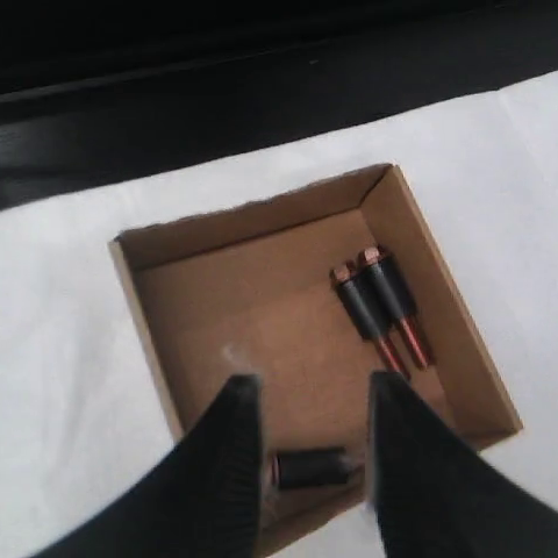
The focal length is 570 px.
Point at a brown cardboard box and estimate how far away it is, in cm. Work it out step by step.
Position in the image: (230, 295)
Edge pixels: (279, 197), (344, 444)
Span in pixels = sqrt((344 - 279)^2 + (444 - 197)^2) = 255 px
Actual span ≈ 13.8 cm
Distance from the camera = focal length * actual span / span in pixels = 570 * 13.8 / 255 = 30.8 cm
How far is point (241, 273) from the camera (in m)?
0.32
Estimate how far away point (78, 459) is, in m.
0.28
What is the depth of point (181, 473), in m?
0.08
